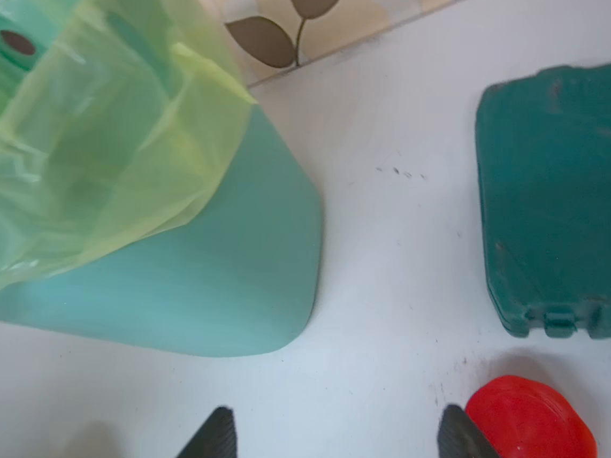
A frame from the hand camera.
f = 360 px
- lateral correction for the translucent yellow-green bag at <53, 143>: Left.
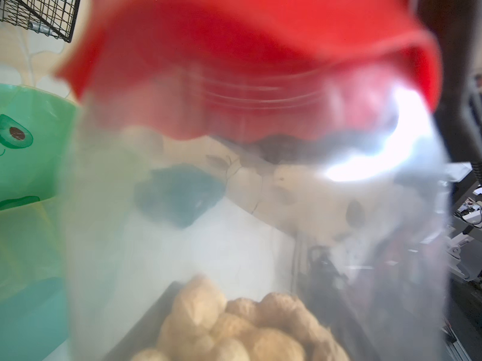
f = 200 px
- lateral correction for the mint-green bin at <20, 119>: Left.
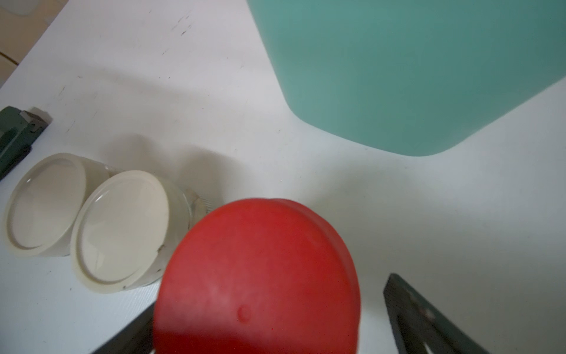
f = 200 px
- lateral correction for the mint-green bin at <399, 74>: Right.
